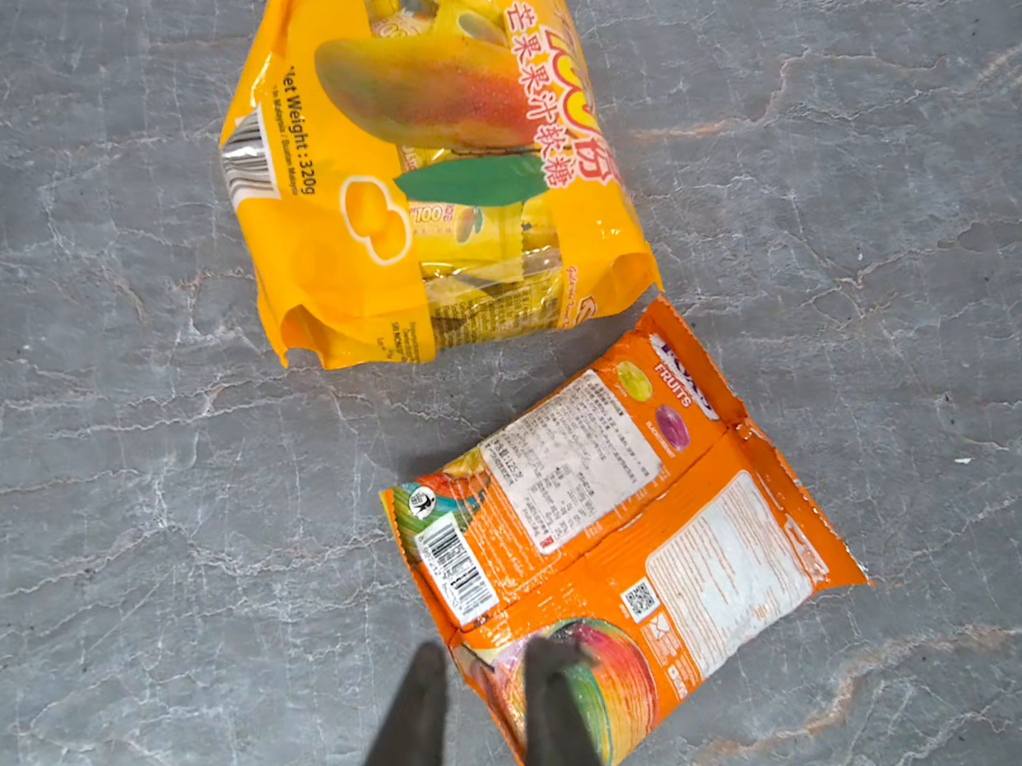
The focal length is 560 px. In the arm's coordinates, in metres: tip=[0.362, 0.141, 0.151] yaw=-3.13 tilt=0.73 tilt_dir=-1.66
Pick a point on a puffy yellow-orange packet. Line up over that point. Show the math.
Puffy yellow-orange packet: at (436, 214)
Spot straight below the gripper: (446, 588)
Error right in the image ≈ -0.007 m
Error up in the image ≈ 0.124 m
Image right, in the arm's axes = (cos(yaw), sin(yaw)) = (cos(-3.13), sin(-3.13)) = (-1.000, -0.012)
Image up, in the arm's axes = (-sin(yaw), cos(yaw)) = (0.012, -1.000)
Move = error right × image right + error up × image up = -0.007 × (-1.000, -0.012) + 0.124 × (0.012, -1.000) = (0.008, -0.124) m
Goal = tip + move = (0.362, 0.141) + (0.008, -0.124) = (0.370, 0.017) m
Distance to move = √(0.008² + (-0.124)²) = 0.124 m
Already lined up (within 0.02 m)? 0.124 ≥ 0.02, so no
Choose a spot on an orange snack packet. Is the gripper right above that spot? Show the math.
Orange snack packet: at (628, 529)
Spot straight below the gripper: (446, 588)
Error right in the image ≈ 0.068 m
Error up in the image ≈ 0.020 m
Image right, in the arm's axes = (cos(yaw), sin(yaw)) = (cos(-3.13), sin(-3.13)) = (-1.000, -0.012)
Image up, in the arm's axes = (-sin(yaw), cos(yaw)) = (0.012, -1.000)
Move = error right × image right + error up × image up = 0.068 × (-1.000, -0.012) + 0.020 × (0.012, -1.000) = (-0.068, -0.021) m
Goal = tip + move = (0.362, 0.141) + (-0.068, -0.021) = (0.294, 0.120) m
Distance to move = √((-0.068)² + (-0.021)²) = 0.071 m
Lined up (within 0.02 m)? 0.071 ≥ 0.02, so no
